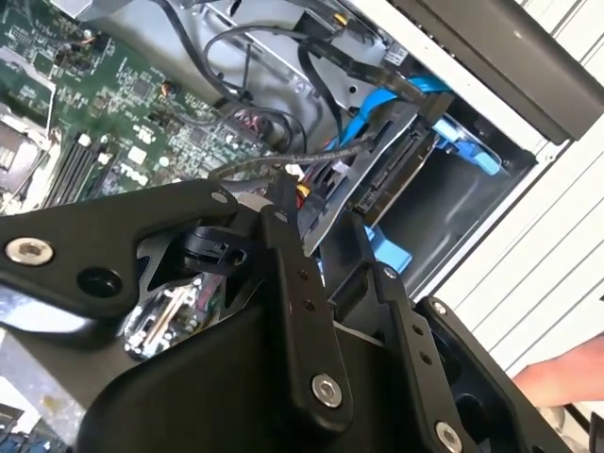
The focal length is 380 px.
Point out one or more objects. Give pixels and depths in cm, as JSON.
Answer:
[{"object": "disk", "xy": [401, 160], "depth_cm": 21.6}]

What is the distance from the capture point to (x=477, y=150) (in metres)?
0.209

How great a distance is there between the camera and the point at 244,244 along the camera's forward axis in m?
0.108

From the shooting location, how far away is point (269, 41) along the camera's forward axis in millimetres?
239

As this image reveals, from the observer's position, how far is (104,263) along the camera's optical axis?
2.74 inches

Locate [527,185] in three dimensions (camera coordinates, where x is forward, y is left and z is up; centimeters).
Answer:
(20.4, -12.5, 2.2)

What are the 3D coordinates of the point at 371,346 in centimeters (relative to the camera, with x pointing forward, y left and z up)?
(9.3, -1.8, -3.0)

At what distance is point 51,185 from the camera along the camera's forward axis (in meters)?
0.339

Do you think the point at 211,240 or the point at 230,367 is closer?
the point at 230,367

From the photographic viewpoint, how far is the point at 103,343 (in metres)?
0.067

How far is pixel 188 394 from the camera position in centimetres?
6.1

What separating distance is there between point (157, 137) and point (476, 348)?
0.313 m

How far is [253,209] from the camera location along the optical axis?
4.74 inches

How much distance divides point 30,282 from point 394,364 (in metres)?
0.074

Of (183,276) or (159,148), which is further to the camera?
(159,148)

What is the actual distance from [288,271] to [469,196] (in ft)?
0.642

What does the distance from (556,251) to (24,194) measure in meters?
0.541

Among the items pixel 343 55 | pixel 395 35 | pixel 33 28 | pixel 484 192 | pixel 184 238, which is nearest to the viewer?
pixel 184 238
